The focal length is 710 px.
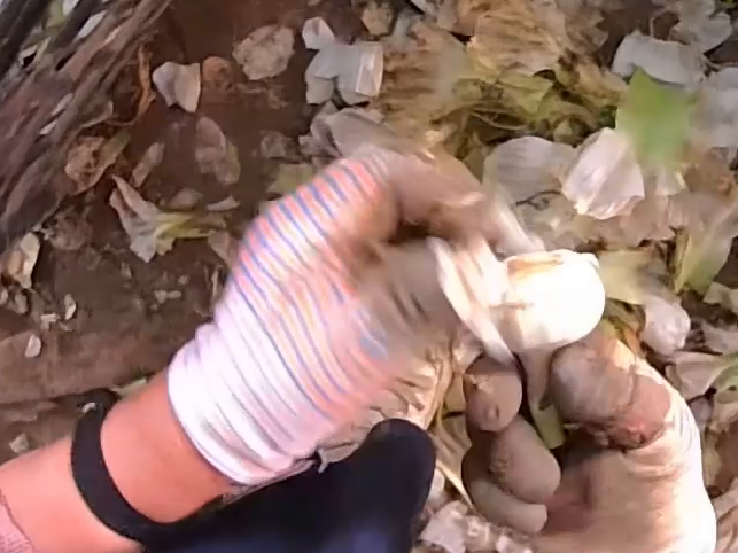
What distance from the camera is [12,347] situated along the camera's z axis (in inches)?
23.01

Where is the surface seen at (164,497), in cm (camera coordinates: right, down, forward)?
(-8.5, 8.9, 26.8)

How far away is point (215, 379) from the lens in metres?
0.26

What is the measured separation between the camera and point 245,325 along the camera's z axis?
0.794 feet

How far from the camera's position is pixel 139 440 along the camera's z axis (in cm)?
26.4

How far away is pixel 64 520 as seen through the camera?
275 millimetres

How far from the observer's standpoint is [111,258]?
54.8 cm

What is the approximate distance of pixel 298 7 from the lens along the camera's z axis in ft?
1.42

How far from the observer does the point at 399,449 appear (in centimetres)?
36.5

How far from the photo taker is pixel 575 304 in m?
0.25
